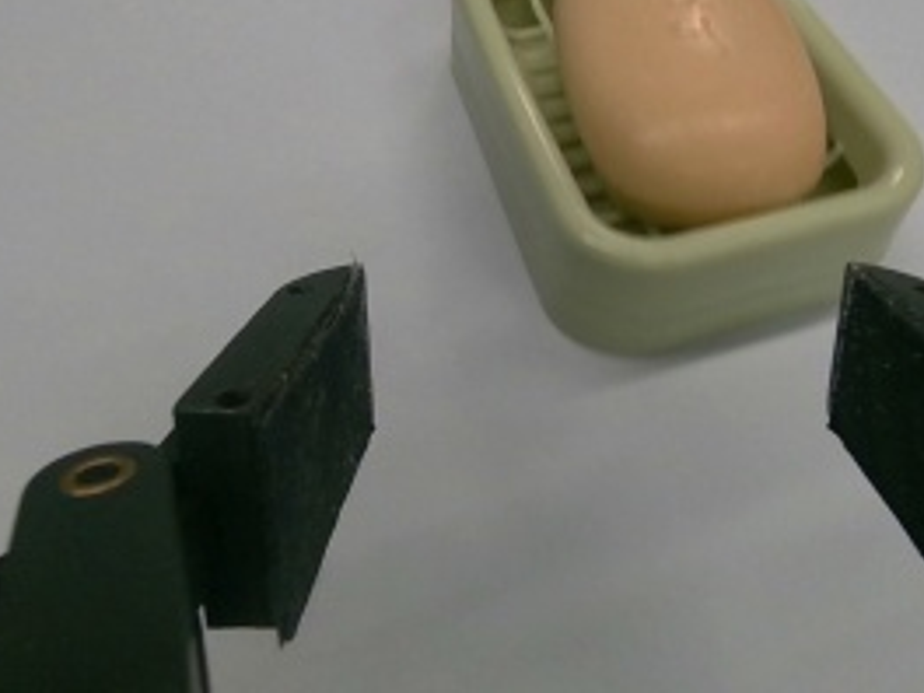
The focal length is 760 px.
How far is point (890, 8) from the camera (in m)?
0.244
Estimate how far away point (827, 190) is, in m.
0.177
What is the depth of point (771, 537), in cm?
14.8
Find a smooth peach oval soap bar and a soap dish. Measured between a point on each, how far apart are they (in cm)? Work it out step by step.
Smooth peach oval soap bar: at (684, 61), depth: about 16.2 cm
Soap dish: at (649, 288), depth: about 15.2 cm
Offset in the image plane: about 4.9 cm
Depth offset = 16.2 - 15.2 = 1.0 cm
Straight-line distance = sqrt(offset in the image plane^2 + depth offset^2) = sqrt(4.9^2 + 1.0^2) = 5.0 cm
